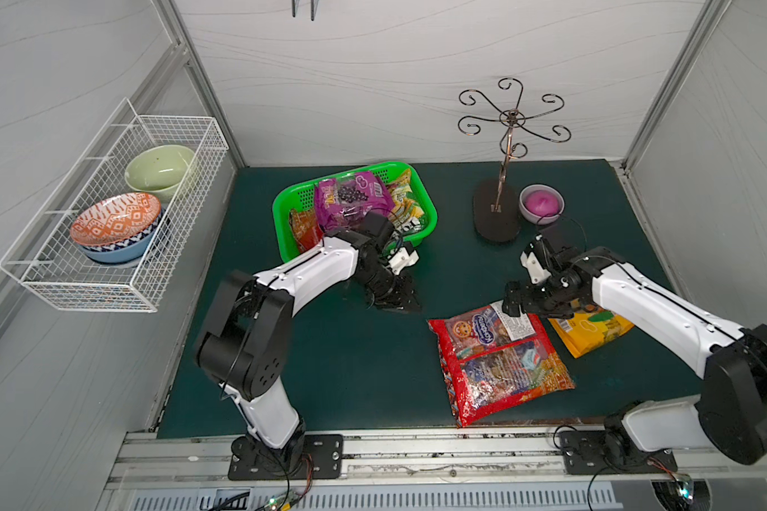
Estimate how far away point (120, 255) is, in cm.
58.0
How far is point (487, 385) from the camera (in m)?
0.794
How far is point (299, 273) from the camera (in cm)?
54.6
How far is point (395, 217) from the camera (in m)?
1.038
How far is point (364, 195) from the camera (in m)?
1.031
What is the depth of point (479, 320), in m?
0.878
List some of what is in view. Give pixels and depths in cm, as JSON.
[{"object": "green plastic basket", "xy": [305, 198], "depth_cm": 107.9}, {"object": "blue bowl", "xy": [133, 250], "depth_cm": 57.9}, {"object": "orange patterned bowl", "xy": [117, 217], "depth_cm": 65.1}, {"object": "black metal mug tree", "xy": [498, 208], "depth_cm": 110.9}]
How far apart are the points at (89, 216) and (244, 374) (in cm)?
38.4
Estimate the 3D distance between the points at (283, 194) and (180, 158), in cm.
33.3
